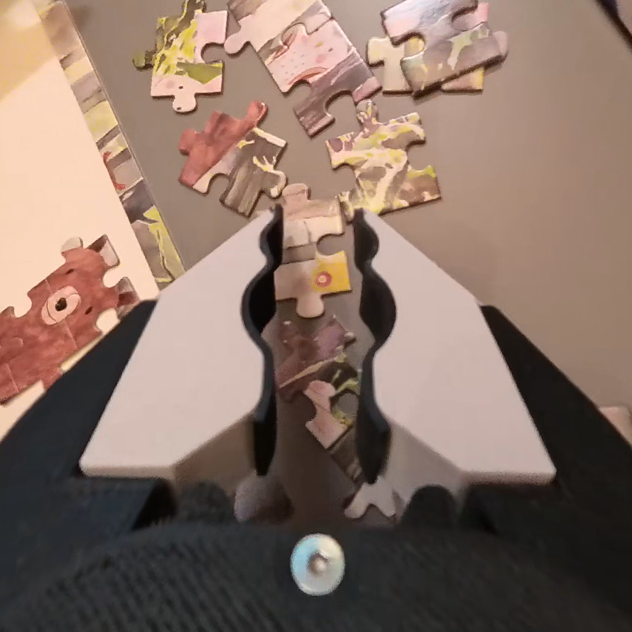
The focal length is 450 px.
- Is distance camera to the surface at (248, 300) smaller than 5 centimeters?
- No.
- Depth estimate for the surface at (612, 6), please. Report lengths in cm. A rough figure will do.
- Looking through the camera, the surface at (612, 6) is about 13 centimeters away.
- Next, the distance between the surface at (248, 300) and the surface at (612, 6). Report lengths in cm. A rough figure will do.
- The straight-line distance between the surface at (248, 300) and the surface at (612, 6) is 15 centimeters.
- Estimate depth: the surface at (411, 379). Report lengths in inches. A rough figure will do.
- The range from the camera to the surface at (411, 379) is 3 inches.
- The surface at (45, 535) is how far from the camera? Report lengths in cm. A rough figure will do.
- The camera sees the surface at (45, 535) at a depth of 6 centimeters.
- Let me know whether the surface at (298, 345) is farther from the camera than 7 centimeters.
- Yes.
